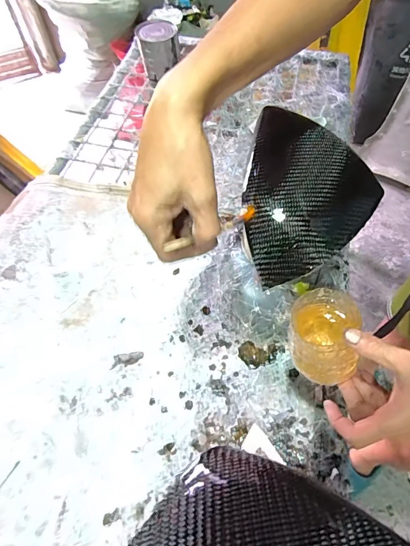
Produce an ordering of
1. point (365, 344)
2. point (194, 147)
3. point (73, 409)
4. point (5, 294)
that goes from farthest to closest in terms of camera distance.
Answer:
1. point (5, 294)
2. point (73, 409)
3. point (365, 344)
4. point (194, 147)

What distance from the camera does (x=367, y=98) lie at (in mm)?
1492

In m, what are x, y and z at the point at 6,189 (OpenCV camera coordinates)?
(-0.774, -0.369, 1.535)

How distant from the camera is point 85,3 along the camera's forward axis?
1.517m

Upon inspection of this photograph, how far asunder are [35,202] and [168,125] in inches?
21.24

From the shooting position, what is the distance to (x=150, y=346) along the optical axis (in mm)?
567

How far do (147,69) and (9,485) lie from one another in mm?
828

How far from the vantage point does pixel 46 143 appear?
2168 millimetres

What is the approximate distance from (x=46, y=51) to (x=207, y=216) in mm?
2452

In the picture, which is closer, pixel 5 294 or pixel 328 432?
pixel 328 432

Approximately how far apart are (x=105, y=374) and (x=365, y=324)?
103.8 centimetres

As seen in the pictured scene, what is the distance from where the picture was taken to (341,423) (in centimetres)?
34.6

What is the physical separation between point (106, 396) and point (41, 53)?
7.565 feet

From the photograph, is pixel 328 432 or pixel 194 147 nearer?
pixel 194 147

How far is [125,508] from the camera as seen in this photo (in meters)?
0.479

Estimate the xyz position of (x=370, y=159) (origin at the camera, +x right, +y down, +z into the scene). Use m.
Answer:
(0.811, -0.565, 1.576)

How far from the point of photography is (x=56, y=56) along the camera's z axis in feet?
7.234

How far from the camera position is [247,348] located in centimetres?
54.9

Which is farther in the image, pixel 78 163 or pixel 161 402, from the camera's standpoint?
pixel 78 163

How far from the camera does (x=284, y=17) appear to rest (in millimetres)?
251

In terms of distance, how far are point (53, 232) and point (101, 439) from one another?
34.4cm

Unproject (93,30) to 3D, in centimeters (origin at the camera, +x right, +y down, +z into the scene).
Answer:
(-50.3, -113.8, 156.9)

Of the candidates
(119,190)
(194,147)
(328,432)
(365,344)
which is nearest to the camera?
(194,147)
